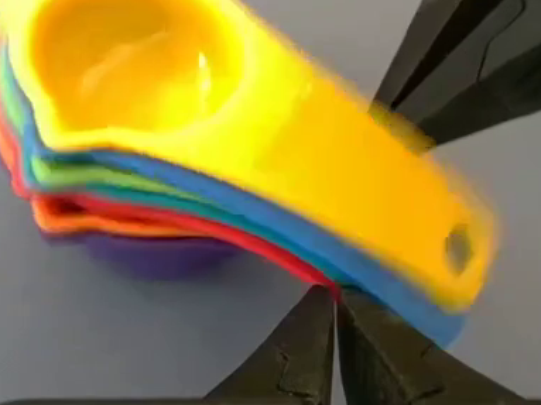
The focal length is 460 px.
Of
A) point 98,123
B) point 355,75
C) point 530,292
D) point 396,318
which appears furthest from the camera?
point 355,75

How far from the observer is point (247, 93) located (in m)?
0.104

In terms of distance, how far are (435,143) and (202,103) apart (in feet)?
0.208

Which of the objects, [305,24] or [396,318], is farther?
[305,24]

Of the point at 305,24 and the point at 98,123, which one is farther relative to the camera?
the point at 305,24

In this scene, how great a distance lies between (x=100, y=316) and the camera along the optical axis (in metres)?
0.150

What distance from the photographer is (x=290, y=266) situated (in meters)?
0.109

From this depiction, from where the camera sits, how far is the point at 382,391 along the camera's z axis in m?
0.067

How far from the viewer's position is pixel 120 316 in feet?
0.497

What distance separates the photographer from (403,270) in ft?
0.345

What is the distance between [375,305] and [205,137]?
5.0cm

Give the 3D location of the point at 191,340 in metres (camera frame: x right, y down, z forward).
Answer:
(-0.026, 0.046, 0.153)

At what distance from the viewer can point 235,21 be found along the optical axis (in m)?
0.108

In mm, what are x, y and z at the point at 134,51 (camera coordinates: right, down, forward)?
(-33, -36, 114)

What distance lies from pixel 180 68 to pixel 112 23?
0.060 ft

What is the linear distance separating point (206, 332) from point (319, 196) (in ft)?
0.253

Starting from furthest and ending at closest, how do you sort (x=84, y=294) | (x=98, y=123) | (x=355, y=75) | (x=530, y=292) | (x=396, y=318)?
(x=355, y=75) → (x=530, y=292) → (x=84, y=294) → (x=98, y=123) → (x=396, y=318)

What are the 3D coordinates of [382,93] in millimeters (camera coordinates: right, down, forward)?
(31, -30, 125)

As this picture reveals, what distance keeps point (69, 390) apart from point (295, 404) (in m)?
0.129

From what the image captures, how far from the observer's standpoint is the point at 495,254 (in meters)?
0.193

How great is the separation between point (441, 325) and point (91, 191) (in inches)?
3.54

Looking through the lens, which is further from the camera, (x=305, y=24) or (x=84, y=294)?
(x=305, y=24)

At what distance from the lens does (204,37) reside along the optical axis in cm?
11.2
